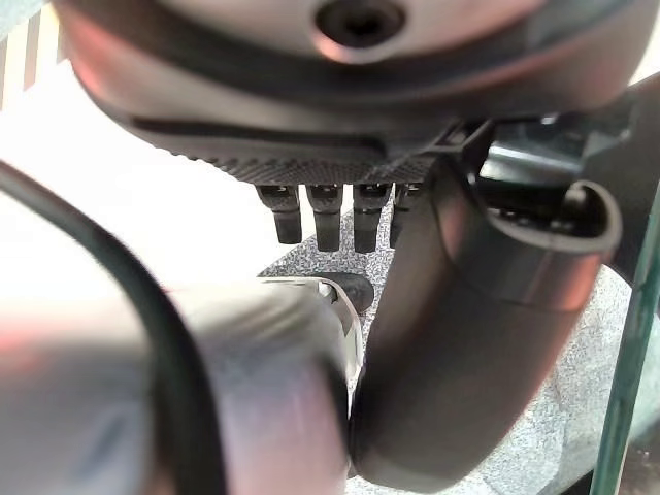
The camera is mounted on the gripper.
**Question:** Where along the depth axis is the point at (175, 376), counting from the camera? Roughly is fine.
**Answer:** Approximately 8cm

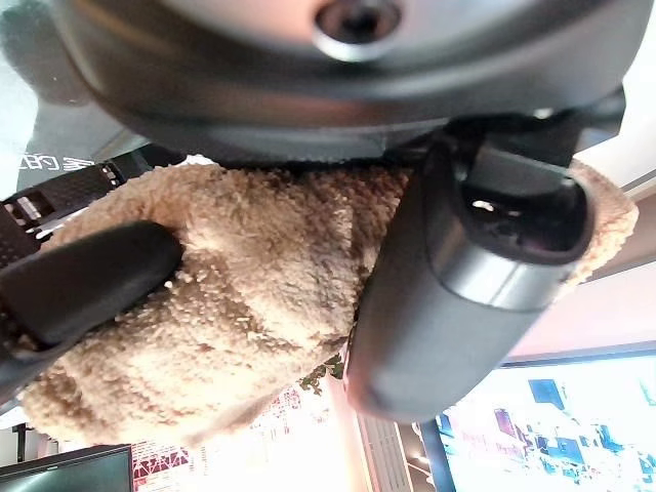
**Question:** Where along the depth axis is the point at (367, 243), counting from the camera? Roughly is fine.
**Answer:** Approximately 9cm

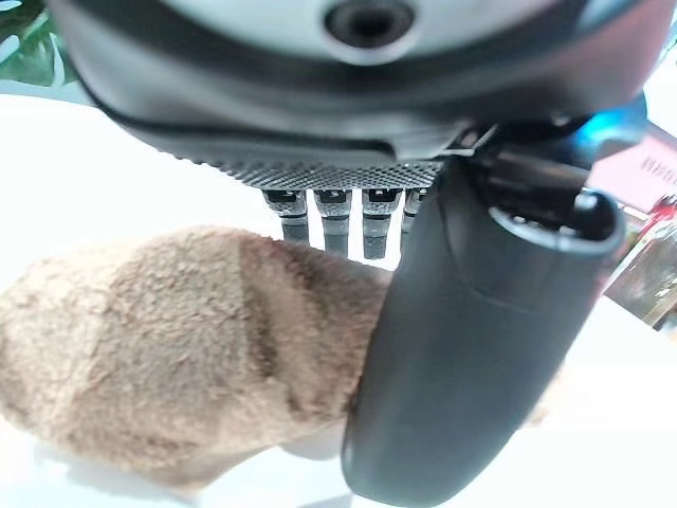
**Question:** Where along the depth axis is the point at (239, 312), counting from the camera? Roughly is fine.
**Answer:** Approximately 9cm

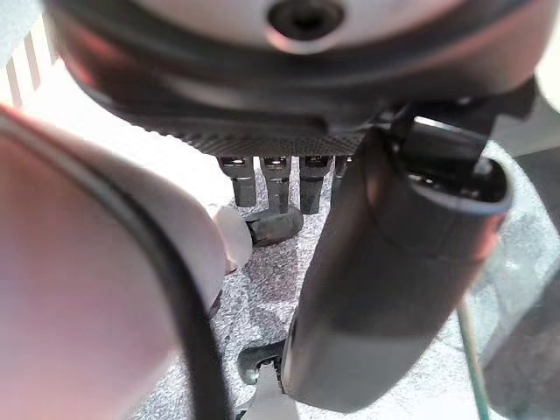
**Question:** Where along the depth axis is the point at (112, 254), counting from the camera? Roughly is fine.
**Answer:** Approximately 10cm

